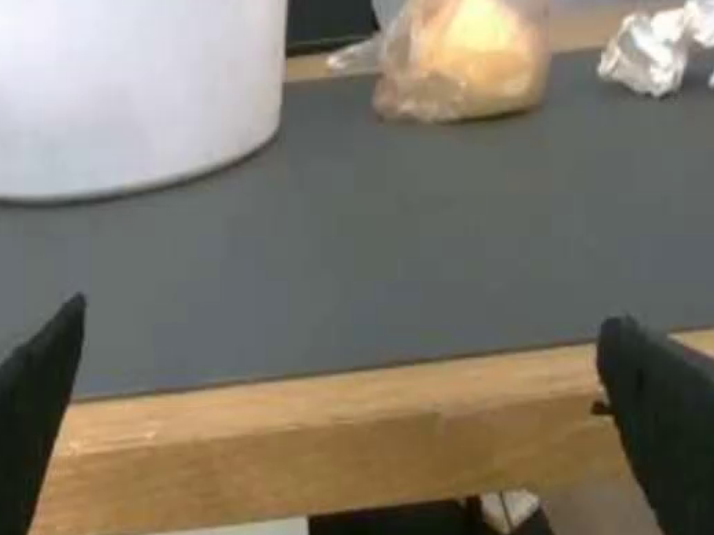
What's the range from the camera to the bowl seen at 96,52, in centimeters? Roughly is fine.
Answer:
That's 31 centimeters.
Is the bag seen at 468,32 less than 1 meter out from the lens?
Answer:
yes
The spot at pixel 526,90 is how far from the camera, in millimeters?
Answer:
The camera is 414 millimeters from the spot at pixel 526,90.
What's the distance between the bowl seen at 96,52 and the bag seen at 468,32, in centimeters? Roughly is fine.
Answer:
My estimate is 21 centimeters.
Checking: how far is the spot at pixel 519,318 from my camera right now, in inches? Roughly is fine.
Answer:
Depth: 9 inches.
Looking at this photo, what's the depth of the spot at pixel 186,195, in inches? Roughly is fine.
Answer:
Close to 13 inches.
